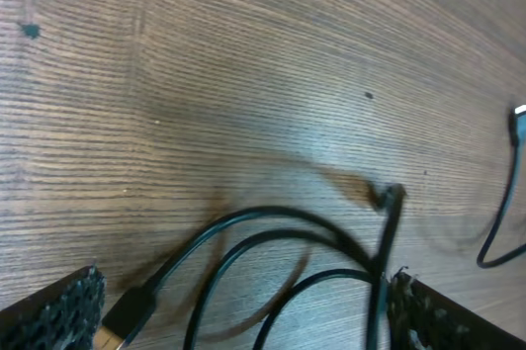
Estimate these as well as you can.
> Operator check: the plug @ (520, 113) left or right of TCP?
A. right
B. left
A. right
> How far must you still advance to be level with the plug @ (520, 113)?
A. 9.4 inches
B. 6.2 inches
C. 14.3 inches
A. 9.4 inches
